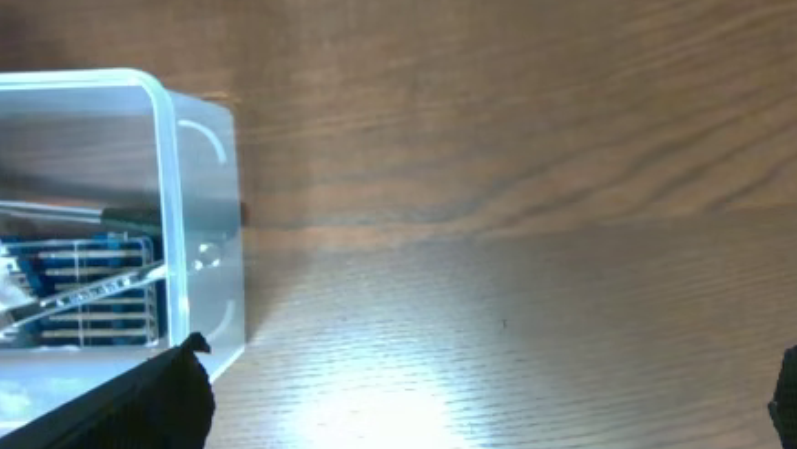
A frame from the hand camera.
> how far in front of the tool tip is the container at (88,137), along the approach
approx. 29.1 centimeters
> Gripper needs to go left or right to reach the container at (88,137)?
left
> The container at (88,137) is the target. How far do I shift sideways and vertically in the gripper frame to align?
left 26.6 centimeters, then down 6.6 centimeters
